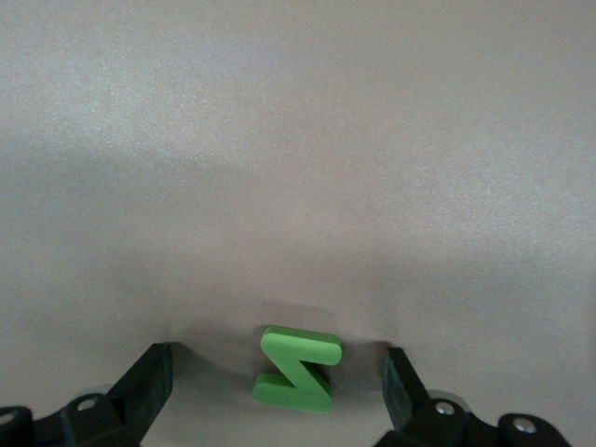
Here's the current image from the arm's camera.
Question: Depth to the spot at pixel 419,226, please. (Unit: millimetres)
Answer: about 142 mm

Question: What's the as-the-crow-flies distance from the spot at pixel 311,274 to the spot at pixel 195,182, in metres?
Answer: about 0.058 m

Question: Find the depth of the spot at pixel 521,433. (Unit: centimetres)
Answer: about 9.2 cm

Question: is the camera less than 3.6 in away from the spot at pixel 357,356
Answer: no

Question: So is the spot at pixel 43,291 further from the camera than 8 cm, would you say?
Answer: yes

